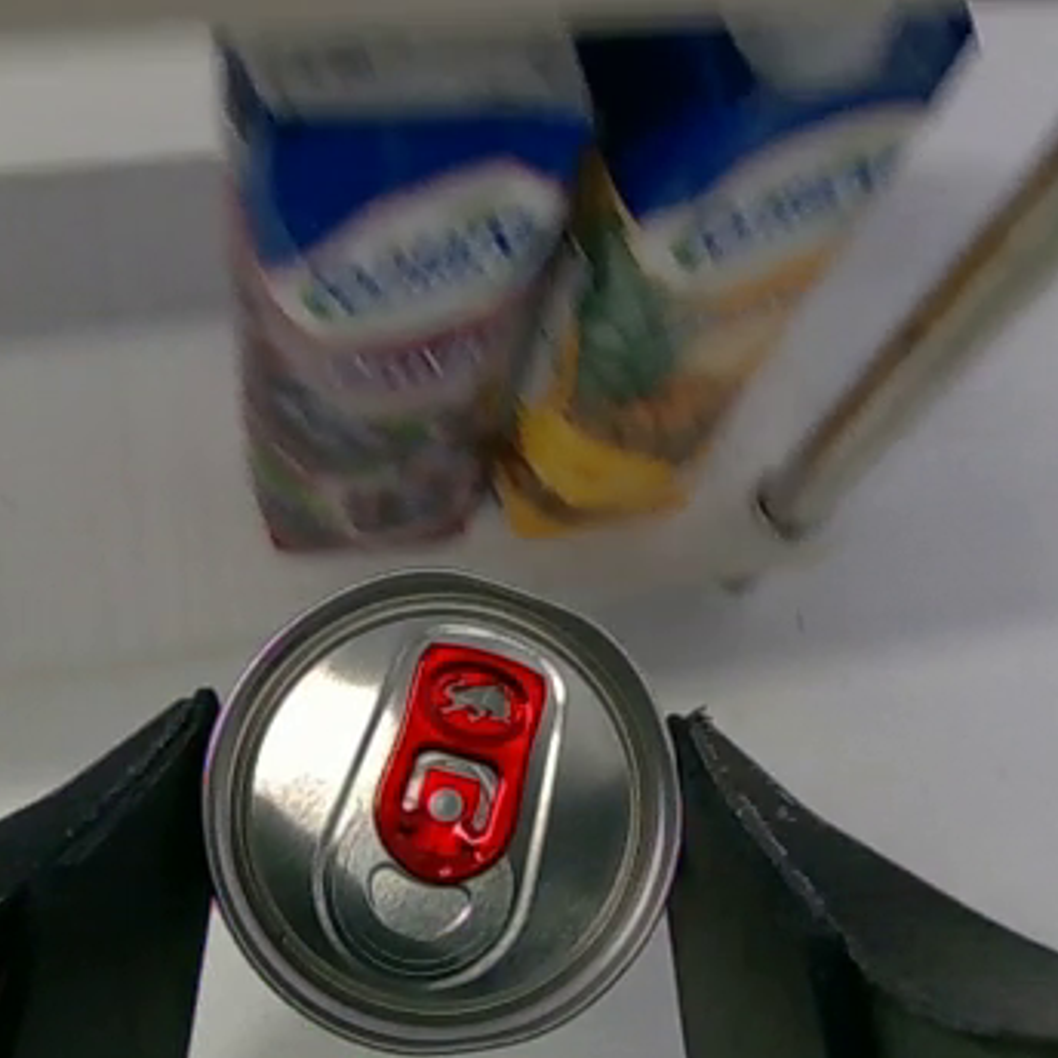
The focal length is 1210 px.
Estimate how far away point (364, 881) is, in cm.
12.6
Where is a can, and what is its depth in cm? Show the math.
Position in the image: (447, 804)
Opposite edges: (442, 573), (442, 1050)
Apparent size = 1050 - 573 = 477 px
Real size ~ 5.1 cm
Depth = focal length * real size / apparent size = 1210 * 5.1 / 477 = 12.9 cm
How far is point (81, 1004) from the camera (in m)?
0.093
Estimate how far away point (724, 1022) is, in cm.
10.8
